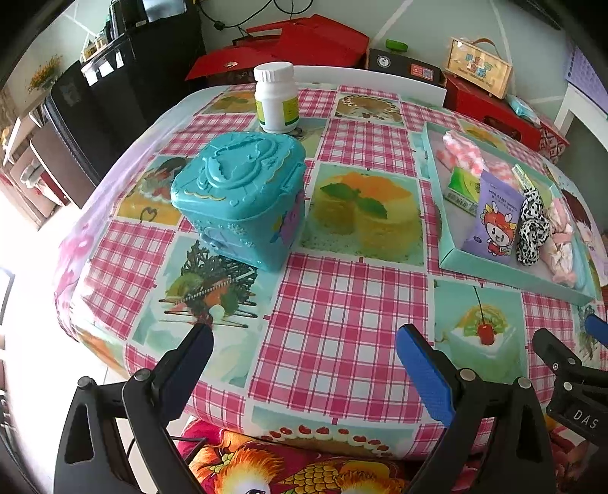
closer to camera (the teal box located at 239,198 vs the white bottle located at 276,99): The teal box
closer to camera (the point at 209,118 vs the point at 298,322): The point at 298,322
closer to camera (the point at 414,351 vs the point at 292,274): The point at 414,351
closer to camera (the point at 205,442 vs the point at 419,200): The point at 205,442
